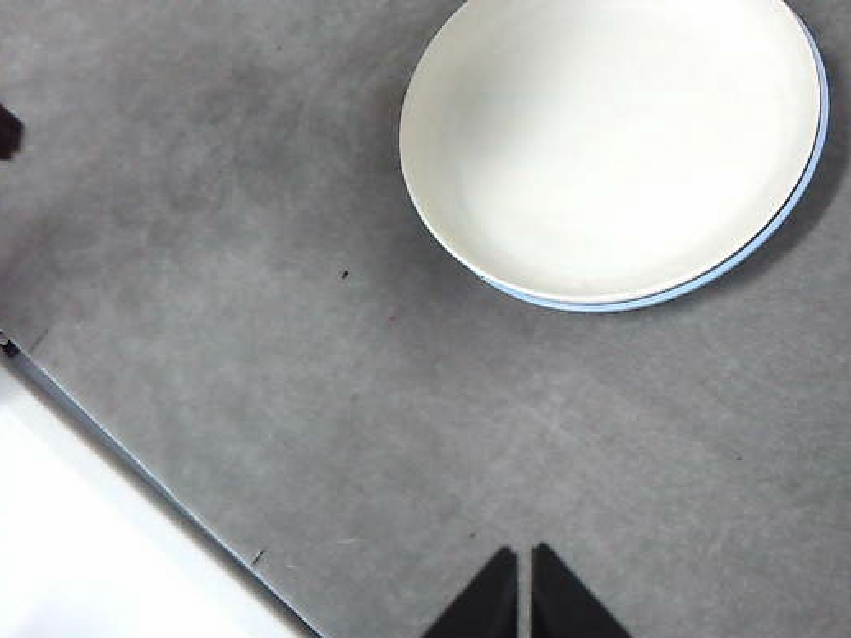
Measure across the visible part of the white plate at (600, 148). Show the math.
True size ≈ 20.1 cm
Edge pixels: (401, 155), (817, 155)
Size in pixels = 817 − 401 = 416 px
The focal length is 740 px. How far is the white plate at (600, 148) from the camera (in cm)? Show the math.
Distance from the camera = focal length × true size ÷ size in pixels = 740 × 20.1 ÷ 416 = 35.8 cm
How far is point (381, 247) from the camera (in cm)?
41.6
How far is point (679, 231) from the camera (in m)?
0.358
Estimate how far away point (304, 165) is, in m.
0.449
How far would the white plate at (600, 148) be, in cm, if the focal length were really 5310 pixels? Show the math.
Distance from the camera = focal length × true size ÷ size in pixels = 5310 × 20.1 ÷ 416 = 256.6 cm
